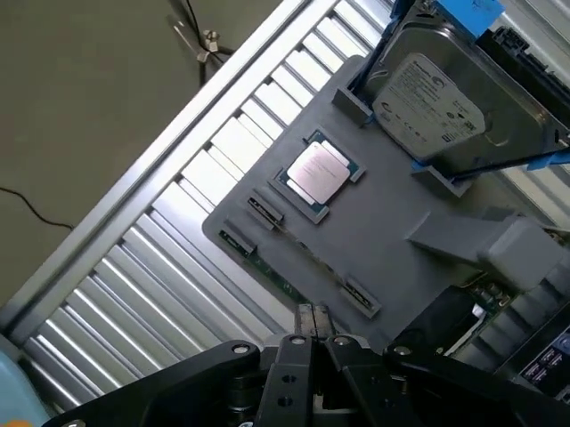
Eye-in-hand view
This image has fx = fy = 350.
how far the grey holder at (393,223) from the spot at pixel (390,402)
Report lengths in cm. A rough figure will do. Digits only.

25

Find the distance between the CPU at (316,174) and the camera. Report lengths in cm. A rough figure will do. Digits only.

29

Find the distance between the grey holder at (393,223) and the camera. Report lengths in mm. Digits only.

307

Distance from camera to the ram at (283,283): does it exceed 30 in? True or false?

false

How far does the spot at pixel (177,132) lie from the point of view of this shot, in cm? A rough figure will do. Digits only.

32

